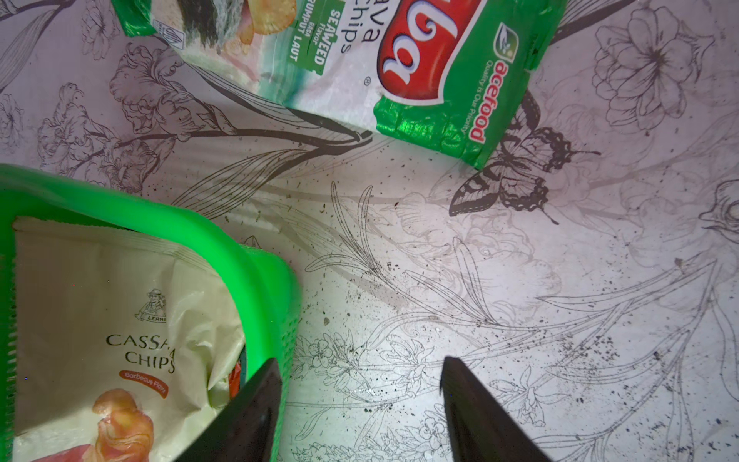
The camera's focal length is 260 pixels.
**Q: lateral offset of the orange-cream bag seen at (129, 345) from the end effector's fingertips. (in centimeters) Use signs: + is right.**
-19.4

**What distance is the red logo seen at (427, 32) from the robot's fingertips? (in centimeters)**
17.9

**what's the in-plane offset to the green basket seen at (121, 212) from the tool tip's line
(in centimeters) Positive means right and down.**
-12.4, -3.5

**How much does the wrist need to advance for the fingertips to be even with the green basket seen at (121, 212)? (in centimeters)**
5.7

**Depth reading at the orange-cream bag seen at (129, 345)? (in centimeters)**
21.4

